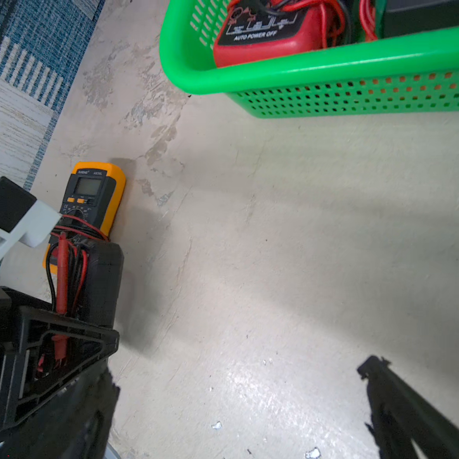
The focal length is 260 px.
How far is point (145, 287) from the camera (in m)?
0.299
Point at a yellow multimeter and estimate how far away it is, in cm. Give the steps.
Pixel: (96, 183)
Endpoints: (84, 220), (103, 162)
Size in the image = sqrt((103 - 84)**2 + (220 - 162)**2) = 61 px
Physical size ~ 7.5 cm
Depth = focal length * physical size / size in the image = 260 * 7.5 / 61 = 32.0 cm
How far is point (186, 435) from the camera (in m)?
0.233
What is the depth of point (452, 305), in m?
0.166
